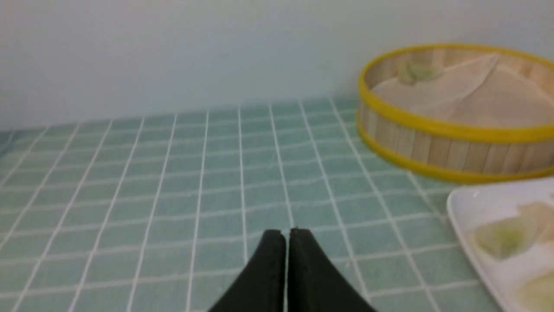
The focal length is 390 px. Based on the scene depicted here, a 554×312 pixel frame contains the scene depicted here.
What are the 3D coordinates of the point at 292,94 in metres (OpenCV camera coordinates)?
(0.020, -0.097, 0.566)

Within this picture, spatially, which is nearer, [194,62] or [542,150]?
[542,150]

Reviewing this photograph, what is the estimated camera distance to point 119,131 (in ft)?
1.722

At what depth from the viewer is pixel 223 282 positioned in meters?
0.317

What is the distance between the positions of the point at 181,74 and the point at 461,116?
35.5cm

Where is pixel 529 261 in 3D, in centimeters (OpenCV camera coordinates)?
(20.5, 8.3, 32.1)

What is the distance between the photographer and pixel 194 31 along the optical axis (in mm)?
493

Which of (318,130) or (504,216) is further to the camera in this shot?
(318,130)

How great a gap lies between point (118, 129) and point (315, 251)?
1.605 feet

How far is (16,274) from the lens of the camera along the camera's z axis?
0.332 metres

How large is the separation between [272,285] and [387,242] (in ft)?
0.934

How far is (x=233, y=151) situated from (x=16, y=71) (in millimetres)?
291

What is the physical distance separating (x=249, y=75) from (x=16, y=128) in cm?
32.6

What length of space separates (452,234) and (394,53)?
0.933 ft

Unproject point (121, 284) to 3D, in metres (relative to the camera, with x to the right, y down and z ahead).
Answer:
(-0.128, 0.100, 0.320)

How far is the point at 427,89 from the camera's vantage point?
20.28 inches

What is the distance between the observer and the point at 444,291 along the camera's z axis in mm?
302

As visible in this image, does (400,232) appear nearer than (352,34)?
Yes

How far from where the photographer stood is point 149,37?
0.488 m

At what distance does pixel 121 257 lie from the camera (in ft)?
1.125

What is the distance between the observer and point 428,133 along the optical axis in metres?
0.396
